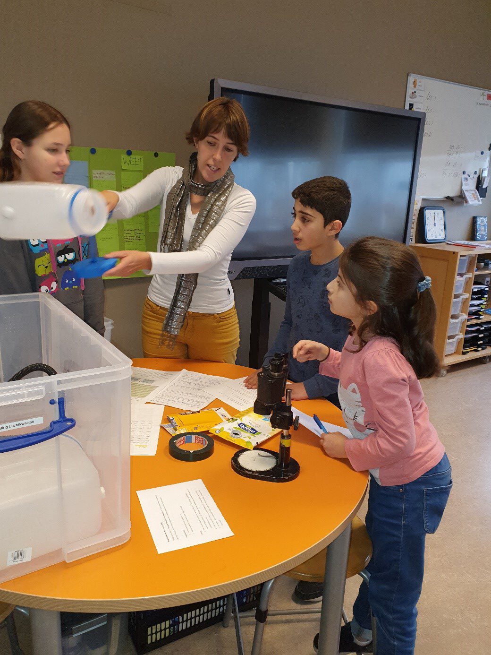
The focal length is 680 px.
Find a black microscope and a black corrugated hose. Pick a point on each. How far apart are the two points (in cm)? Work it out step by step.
Black microscope: pixel (278, 419), depth ≈ 160.7 cm
Black corrugated hose: pixel (32, 370), depth ≈ 146.7 cm
Gap across the image ≈ 54.9 cm
Depth gap = 160.7 - 146.7 = 14.0 cm
Straight-line distance = √(gap across the image² + depth gap²) = √(54.9² + 14.0²) = 56.7 cm
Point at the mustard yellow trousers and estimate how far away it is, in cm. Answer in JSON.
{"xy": [192, 334], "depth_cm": 245.4}
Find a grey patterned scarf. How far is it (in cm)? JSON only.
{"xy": [196, 237], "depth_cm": 237.3}
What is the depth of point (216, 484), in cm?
159.3
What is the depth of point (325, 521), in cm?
148.6
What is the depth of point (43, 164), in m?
2.02
